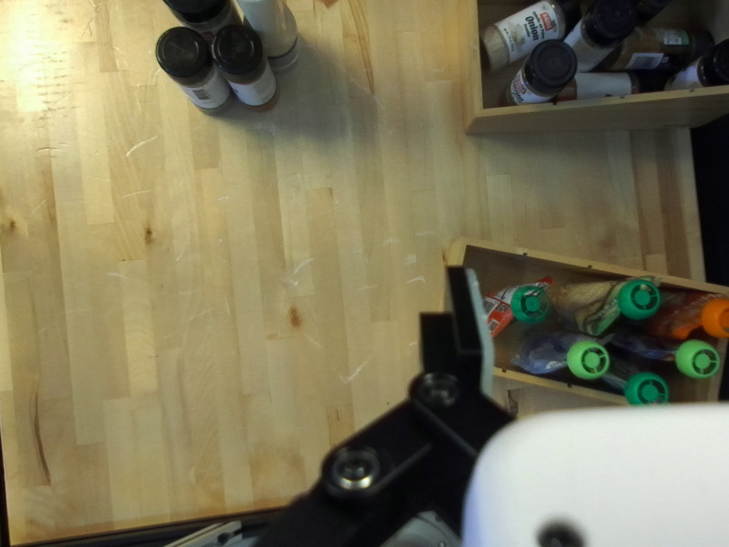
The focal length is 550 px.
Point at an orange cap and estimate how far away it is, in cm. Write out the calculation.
Location: (723, 319)
Edges: (723, 299), (723, 338)
Apparent size = 338 - 299 = 39 px
Actual size ~ 3.2 cm
Distance from the camera = focal length * actual size / apparent size = 550 * 3.2 / 39 = 45.1 cm
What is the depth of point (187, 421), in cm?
57.8
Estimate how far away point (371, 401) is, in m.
0.595
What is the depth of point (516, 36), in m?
0.561
